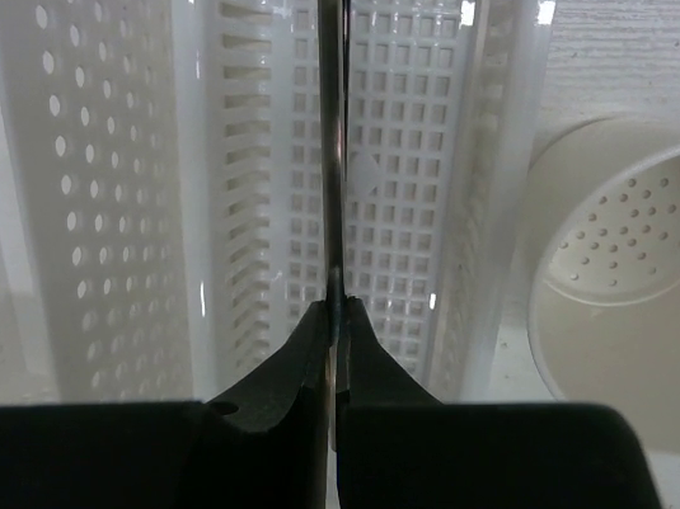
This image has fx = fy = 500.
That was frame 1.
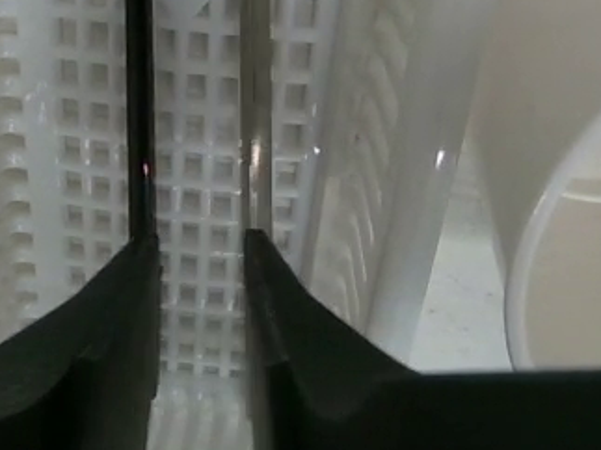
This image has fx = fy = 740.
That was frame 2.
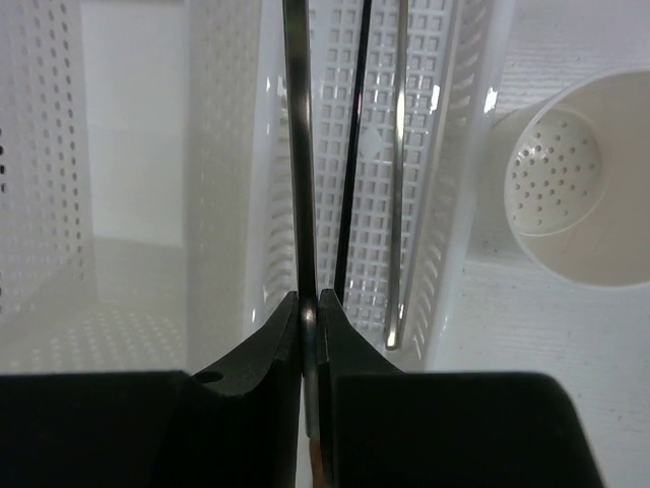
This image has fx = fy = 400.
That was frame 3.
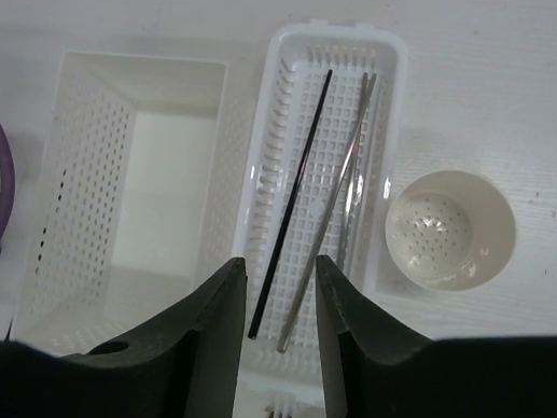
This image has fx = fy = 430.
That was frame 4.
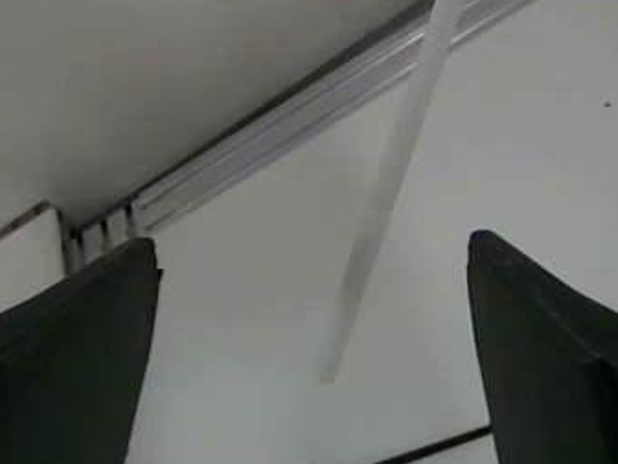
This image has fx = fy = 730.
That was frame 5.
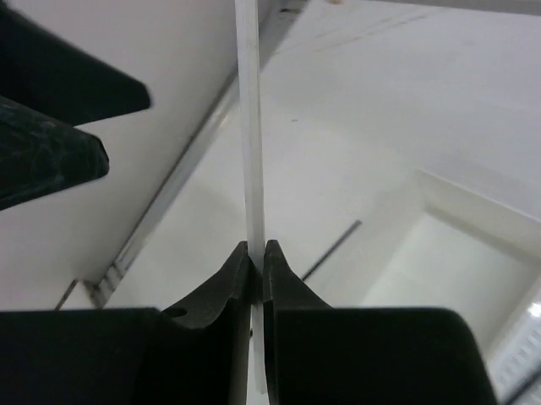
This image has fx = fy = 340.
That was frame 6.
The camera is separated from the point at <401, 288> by 347 millimetres.
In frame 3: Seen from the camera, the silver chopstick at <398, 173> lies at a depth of 219 millimetres.
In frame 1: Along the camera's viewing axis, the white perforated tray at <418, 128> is 177 millimetres out.
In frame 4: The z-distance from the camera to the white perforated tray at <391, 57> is 315 millimetres.
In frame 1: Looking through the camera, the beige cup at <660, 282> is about 176 millimetres away.
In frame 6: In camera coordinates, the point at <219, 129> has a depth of 603 millimetres.
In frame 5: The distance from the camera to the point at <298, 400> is 517 millimetres.
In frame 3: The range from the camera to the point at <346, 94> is 214 millimetres.
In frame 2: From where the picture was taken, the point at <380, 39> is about 139 millimetres away.
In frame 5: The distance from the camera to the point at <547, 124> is 533 millimetres.
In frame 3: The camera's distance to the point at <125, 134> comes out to 240 millimetres.
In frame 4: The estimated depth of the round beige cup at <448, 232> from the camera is 324 millimetres.
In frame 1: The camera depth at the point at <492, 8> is 157 millimetres.
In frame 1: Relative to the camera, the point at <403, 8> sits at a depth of 164 millimetres.
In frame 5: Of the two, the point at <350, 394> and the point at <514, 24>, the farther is the point at <514, 24>.
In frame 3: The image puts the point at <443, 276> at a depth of 194 millimetres.
